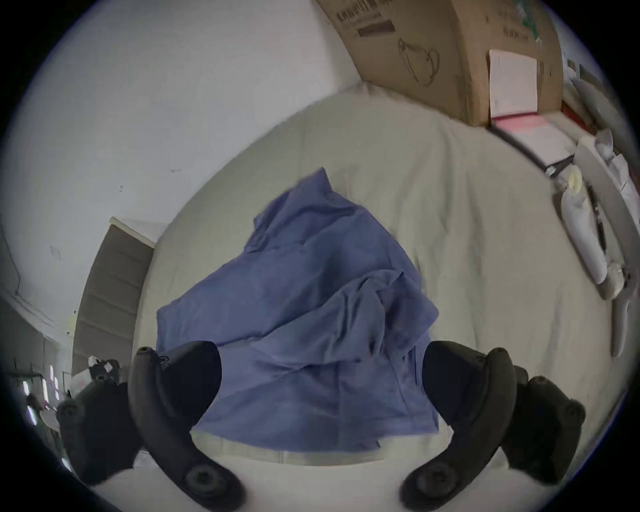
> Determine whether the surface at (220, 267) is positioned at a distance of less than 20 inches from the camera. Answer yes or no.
yes
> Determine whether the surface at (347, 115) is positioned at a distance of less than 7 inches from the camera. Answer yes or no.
no
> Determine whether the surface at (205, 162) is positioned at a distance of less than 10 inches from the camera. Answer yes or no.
no
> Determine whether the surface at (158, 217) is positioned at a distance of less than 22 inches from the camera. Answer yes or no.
no
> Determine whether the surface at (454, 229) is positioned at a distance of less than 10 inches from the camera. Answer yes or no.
yes
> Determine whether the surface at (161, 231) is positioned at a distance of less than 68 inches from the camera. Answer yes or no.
yes
